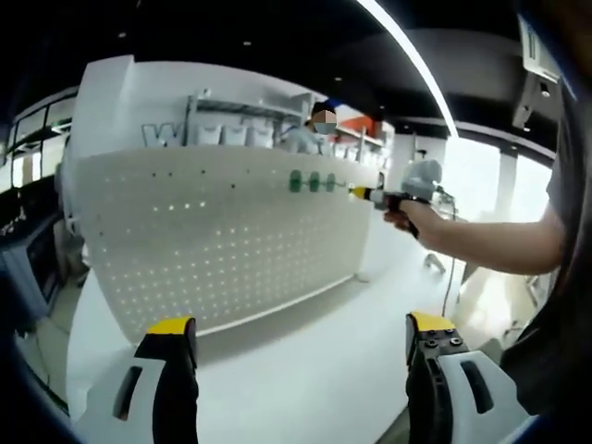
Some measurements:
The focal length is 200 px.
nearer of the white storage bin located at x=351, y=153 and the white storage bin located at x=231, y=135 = white storage bin located at x=231, y=135
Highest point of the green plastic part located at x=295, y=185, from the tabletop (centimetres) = 33
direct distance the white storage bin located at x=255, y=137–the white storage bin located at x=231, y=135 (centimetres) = 30
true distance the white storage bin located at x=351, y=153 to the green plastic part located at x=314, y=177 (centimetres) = 352
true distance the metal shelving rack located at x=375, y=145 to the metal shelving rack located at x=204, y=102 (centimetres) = 372
